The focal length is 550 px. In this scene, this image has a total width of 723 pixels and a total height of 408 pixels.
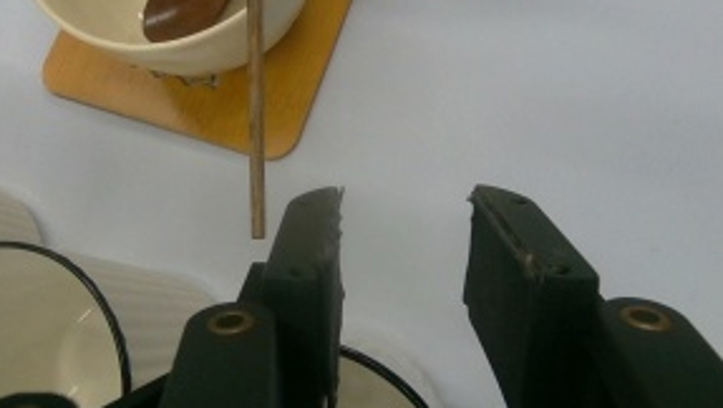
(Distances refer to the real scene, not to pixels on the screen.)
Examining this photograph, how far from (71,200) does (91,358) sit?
0.249ft

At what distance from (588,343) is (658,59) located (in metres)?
0.213

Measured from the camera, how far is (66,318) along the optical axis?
0.231 m

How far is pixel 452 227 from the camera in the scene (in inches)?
9.32

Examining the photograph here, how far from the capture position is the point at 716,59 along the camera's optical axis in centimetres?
23.8

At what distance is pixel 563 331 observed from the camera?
73mm

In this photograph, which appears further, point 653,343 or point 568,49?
point 568,49

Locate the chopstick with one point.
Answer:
(255, 66)

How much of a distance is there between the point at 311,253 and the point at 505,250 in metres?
0.029

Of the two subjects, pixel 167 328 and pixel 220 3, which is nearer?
pixel 167 328

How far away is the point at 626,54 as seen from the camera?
0.243m

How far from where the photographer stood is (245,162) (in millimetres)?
254

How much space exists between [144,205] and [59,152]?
0.055m

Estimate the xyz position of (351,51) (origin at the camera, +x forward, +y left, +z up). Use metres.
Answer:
(0.258, 0.005, 0.072)

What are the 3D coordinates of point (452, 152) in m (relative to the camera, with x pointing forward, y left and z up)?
(0.243, -0.040, 0.023)

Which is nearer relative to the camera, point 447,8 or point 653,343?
point 653,343

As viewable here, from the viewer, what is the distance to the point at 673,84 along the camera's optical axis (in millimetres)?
238

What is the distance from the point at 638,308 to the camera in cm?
7.2
